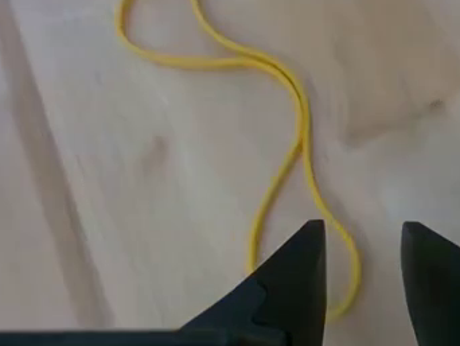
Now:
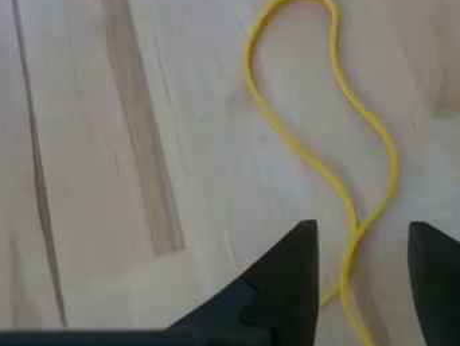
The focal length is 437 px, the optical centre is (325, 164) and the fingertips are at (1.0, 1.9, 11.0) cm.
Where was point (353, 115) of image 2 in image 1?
[269, 154]
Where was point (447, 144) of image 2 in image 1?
[362, 172]
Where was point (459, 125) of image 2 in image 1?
[373, 151]
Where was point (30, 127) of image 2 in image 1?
out of view
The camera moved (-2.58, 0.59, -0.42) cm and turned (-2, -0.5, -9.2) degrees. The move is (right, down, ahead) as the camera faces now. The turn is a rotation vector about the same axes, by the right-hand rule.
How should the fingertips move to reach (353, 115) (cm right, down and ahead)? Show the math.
Match in image 1: (269, 154)
Lens distortion: small
Without the rotation = (269, 154) rotated by (2, 0.5, 9.2) degrees = (276, 130)
Disparity in x = 276 − 353 = -77 px
Pixels from centre = 276 − 325 = -49 px
Depth = (focal length × move right − pixels from centre × move ahead) ÷ disparity = (437 × (-2.58) − (-49) × (-0.42)) ÷ (-77) = (-1127.46 − 20.58) ÷ (-77) = -1148.04 ÷ (-77) = 14.9 cm
Right of the camera = (x − centre x) × depth ÷ focal length = (353 − 325) × 14.9 ÷ 437 = 1.0 cm
Down from the camera = (y − centre y) × depth ÷ focal length = (115 − 164) × 14.9 ÷ 437 = -1.7 cm
From the fingertips = (right, down, depth) − fingertips = (1.0, -1.7, 14.9) − (1.0, 1.9, 11.0) = (0.0, -3.6, 3.9) cm
Between the fingers? no
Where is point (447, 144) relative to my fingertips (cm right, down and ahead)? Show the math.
Match in image 1: (362, 172)
Lens distortion: small
Without the rotation = (362, 172) rotated by (2, 0.5, 9.2) degrees = (365, 163)
Disparity in x = 365 − 447 = -82 px
Pixels from centre = 365 − 325 = 40 px
Depth = (focal length × move right − pixels from centre × move ahead) ÷ disparity = (437 × (-2.58) − 40 × (-0.42)) ÷ (-82) = (-1127.46 − (-16.8)) ÷ (-82) = -1110.66 ÷ (-82) = 13.5 cm
Right of the camera = (x − centre x) × depth ÷ focal length = (447 − 325) × 13.5 ÷ 437 = 3.8 cm
Down from the camera = (y − centre y) × depth ÷ focal length = (144 − 164) × 13.5 ÷ 437 = -0.6 cm
From the fingertips = (right, down, depth) − fingertips = (3.8, -0.6, 13.5) − (1.0, 1.9, 11.0) = (2.8, -2.5, 2.5) cm
Between the fingers? no
